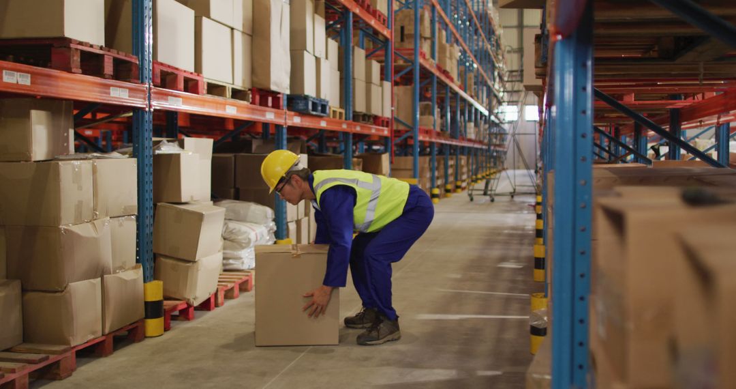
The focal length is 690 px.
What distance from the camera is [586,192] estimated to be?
1.92 metres

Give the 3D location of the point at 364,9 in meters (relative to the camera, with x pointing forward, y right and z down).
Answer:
(10.04, -0.05, -2.70)

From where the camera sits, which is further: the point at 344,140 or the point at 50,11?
the point at 344,140

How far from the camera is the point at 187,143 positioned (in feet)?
18.0

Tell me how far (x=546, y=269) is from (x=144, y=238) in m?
2.72

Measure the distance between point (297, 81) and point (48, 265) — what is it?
4083 mm

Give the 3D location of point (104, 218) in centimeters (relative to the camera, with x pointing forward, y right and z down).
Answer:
(419, -161, 14)

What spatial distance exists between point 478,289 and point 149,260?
3087mm

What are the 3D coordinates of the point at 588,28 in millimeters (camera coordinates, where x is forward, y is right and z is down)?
(1931, 621, -468)

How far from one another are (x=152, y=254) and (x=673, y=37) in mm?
3690

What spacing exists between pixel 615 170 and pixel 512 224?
9.36 m

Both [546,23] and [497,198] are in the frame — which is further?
[497,198]

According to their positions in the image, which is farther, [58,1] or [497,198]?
[497,198]

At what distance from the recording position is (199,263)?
5.02 m

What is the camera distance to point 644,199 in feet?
5.42

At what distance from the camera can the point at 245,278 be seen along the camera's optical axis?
239 inches

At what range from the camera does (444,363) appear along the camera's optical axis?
4.18 meters

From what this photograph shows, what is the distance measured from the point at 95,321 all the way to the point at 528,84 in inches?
154

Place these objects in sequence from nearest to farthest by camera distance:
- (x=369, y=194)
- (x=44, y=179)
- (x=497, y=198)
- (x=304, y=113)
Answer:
(x=44, y=179) < (x=369, y=194) < (x=304, y=113) < (x=497, y=198)

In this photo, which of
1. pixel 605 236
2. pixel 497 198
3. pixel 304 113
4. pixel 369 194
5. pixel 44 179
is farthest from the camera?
pixel 497 198

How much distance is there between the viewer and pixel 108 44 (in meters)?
4.78

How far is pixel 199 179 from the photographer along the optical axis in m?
5.35

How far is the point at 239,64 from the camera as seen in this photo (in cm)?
622
